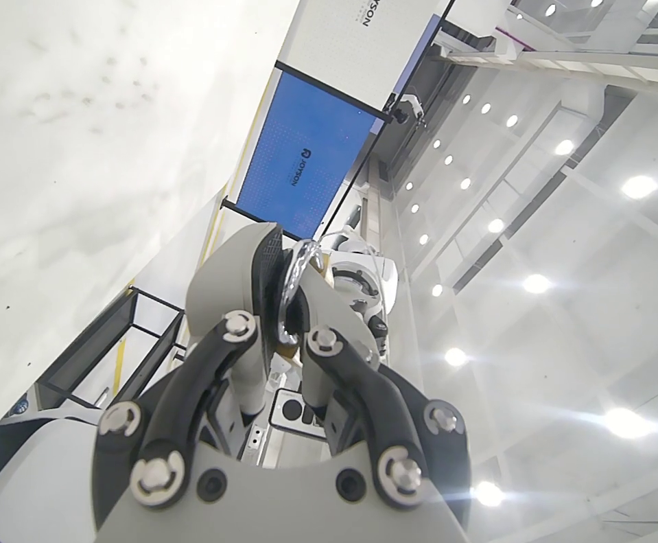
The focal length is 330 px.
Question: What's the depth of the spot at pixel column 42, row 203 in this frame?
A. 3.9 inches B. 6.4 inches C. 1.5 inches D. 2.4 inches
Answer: B

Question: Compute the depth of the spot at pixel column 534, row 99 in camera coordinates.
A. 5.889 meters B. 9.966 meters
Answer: B

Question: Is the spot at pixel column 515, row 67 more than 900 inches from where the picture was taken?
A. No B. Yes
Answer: A

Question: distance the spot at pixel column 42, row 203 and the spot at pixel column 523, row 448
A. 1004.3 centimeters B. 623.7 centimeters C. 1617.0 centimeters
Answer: A

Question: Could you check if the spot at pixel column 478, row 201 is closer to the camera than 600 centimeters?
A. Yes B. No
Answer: B

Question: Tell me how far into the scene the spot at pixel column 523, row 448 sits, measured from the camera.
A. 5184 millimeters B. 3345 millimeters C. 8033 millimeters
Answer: C

